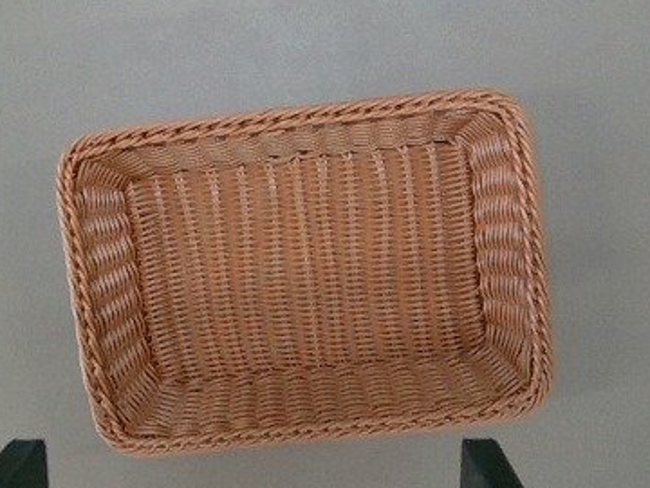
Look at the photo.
> Please estimate how far the brown basket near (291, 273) lies ahead of the gripper tips along its pointing axis. Don't use digits.
sixteen inches
> Does the extended centerline of the gripper come within 1 inch of the brown basket? Yes or no?
no
